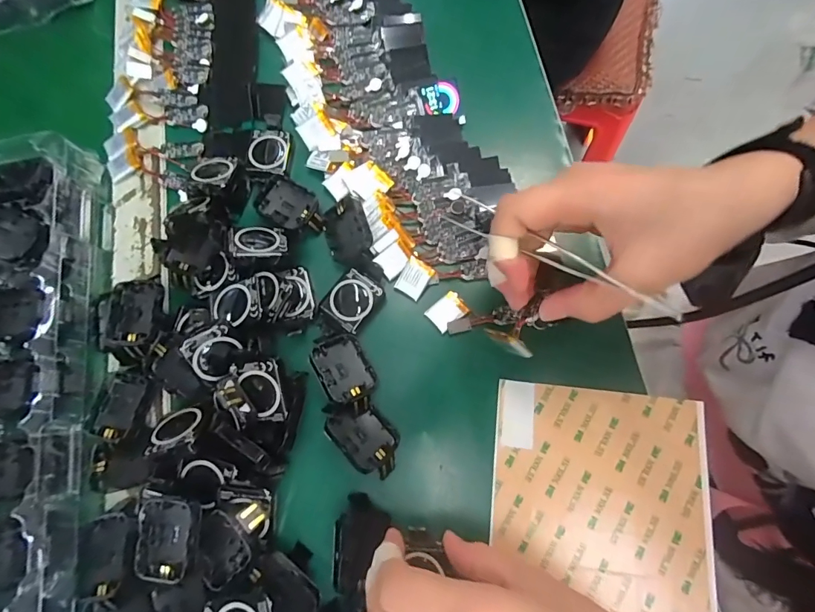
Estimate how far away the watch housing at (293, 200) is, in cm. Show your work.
Edges: (254, 203), (319, 204)
Physical size ~ 4.5 cm
Apparent size = sqrt((319 - 254)**2 + (204 - 203)**2) = 65 px
Focal length ~ 420 px
Distance from the camera = focal length * physical size / apparent size = 420 * 4.5 / 65 = 29.1 cm
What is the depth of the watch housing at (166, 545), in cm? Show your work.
Edges: (171, 497), (155, 582)
Physical size ~ 4.7 cm
Apparent size = sqrt((171 - 155)**2 + (582 - 497)**2) = 86 px
Distance from the camera = focal length * physical size / apparent size = 420 * 4.7 / 86 = 23.0 cm
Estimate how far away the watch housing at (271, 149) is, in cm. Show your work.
Edges: (269, 129), (269, 173)
Physical size ~ 3.3 cm
Apparent size = 173 - 129 = 44 px
Distance from the camera = focal length * physical size / apparent size = 420 * 3.3 / 44 = 31.5 cm
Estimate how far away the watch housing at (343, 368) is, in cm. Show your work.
Edges: (325, 337), (357, 400)
Physical size ~ 4.4 cm
Apparent size = sqrt((357 - 325)**2 + (400 - 337)**2) = 71 px
Distance from the camera = focal length * physical size / apparent size = 420 * 4.4 / 71 = 26.0 cm
